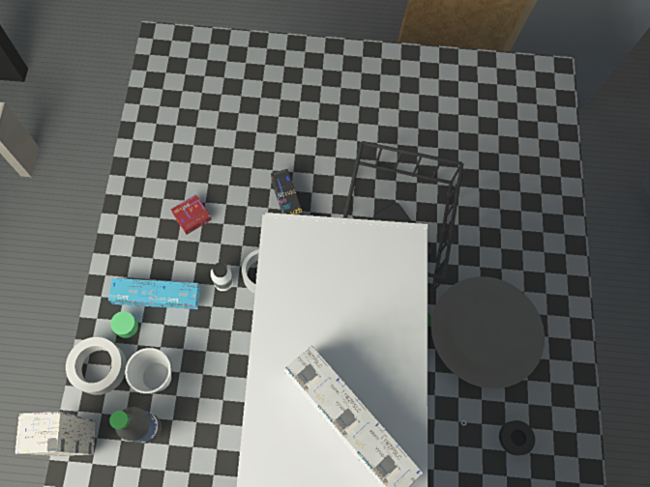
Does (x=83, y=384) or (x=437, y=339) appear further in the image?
(x=437, y=339)

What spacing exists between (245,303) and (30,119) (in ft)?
5.041

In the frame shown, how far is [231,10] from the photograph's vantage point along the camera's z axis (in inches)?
103.02

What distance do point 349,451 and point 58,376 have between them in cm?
160.8

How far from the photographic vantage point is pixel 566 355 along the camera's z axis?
1373 millimetres

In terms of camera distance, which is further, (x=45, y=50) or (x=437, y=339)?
(x=45, y=50)

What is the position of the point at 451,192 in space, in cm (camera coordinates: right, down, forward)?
(28.6, -11.5, 143.9)

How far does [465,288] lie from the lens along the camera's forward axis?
139.3 cm

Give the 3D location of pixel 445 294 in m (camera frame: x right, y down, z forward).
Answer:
(0.262, 0.111, 1.380)

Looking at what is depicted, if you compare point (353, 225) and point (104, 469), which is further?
point (104, 469)

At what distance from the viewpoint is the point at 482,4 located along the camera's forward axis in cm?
227.3

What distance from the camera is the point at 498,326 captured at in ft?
4.533

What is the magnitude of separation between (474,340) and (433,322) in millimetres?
98

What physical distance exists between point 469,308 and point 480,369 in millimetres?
134

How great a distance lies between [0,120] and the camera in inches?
80.14

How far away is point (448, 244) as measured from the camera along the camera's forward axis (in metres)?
1.329

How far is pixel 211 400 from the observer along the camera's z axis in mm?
1294
